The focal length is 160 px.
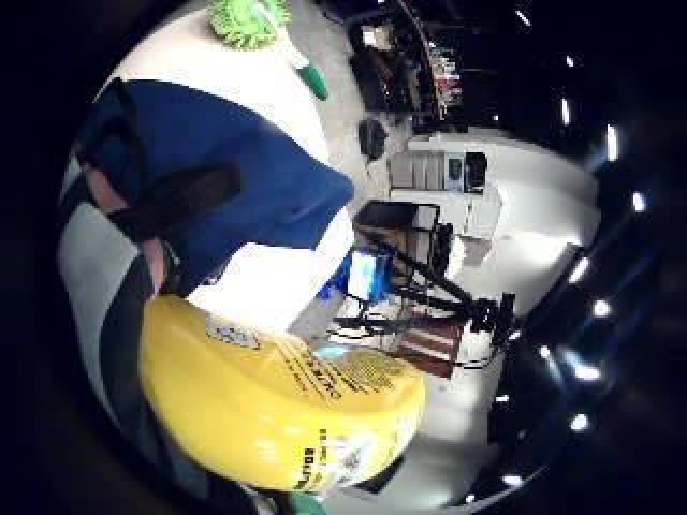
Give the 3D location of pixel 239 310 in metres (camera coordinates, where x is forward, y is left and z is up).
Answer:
(0.202, 0.162, -0.092)

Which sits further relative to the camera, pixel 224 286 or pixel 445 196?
pixel 445 196

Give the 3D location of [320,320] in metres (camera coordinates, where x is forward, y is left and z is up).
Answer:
(0.381, 0.069, -0.182)

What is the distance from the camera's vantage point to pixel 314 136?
0.26 m

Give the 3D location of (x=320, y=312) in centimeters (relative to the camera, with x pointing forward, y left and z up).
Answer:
(37.7, 6.7, -15.7)

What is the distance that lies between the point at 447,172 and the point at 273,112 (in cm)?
197.5

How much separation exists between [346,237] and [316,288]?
14.0cm

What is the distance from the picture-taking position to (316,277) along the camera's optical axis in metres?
0.32

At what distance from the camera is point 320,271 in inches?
13.06

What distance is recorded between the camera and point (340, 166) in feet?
3.70

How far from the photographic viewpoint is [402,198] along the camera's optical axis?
2015 millimetres

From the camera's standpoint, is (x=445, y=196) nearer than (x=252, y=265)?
No

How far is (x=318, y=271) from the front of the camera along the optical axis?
327mm

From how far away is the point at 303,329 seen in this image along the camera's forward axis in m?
0.33

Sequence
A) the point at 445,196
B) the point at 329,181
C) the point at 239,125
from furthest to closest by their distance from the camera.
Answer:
the point at 445,196
the point at 329,181
the point at 239,125

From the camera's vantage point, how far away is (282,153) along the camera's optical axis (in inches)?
4.01

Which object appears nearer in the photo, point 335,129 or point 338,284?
point 338,284

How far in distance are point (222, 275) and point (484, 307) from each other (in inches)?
21.44

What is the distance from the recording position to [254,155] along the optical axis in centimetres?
9.0

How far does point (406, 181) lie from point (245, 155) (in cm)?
208.1

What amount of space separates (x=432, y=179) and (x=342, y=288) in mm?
1865

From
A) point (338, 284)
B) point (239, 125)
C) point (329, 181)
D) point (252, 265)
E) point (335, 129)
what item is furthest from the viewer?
point (335, 129)

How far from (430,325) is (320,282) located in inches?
10.94
